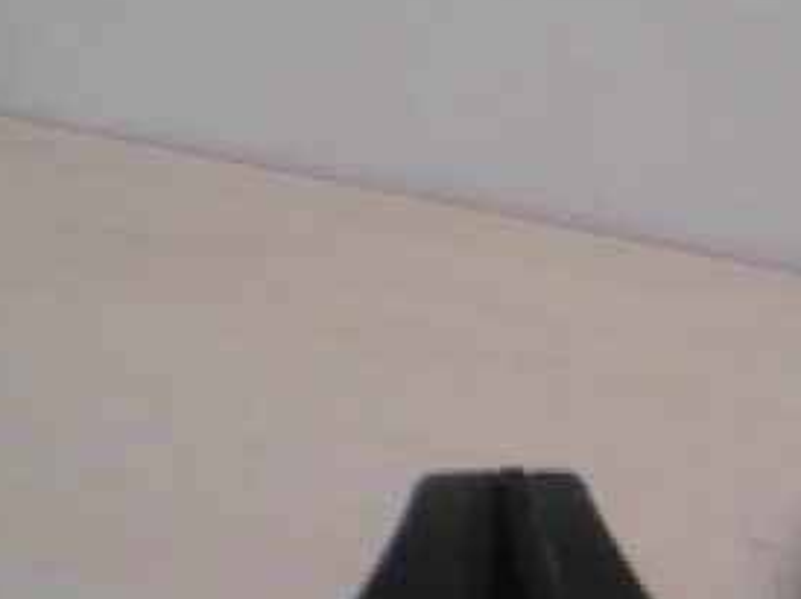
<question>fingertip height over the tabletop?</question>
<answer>about 22.0 centimeters</answer>
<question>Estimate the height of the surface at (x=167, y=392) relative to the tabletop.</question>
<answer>about 0.0 centimeters</answer>
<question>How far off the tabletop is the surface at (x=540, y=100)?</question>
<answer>about 6.4 centimeters</answer>
